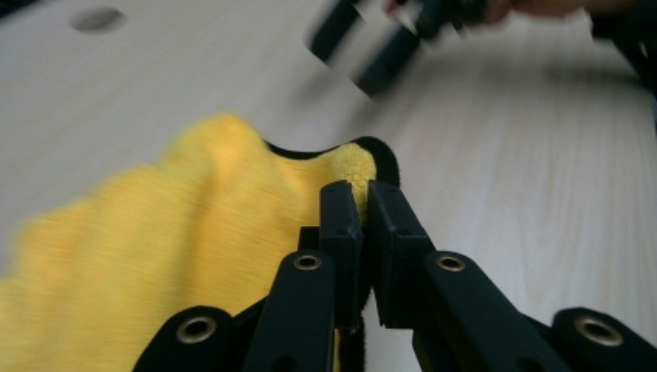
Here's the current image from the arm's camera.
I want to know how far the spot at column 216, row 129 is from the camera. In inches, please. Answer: 8.9
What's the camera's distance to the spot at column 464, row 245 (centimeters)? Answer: 19.6
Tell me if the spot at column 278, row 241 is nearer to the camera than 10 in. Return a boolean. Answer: True
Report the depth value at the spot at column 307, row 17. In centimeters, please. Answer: 34.5
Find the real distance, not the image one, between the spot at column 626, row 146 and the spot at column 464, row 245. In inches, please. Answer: 6.1
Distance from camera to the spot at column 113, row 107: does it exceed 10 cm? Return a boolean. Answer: True
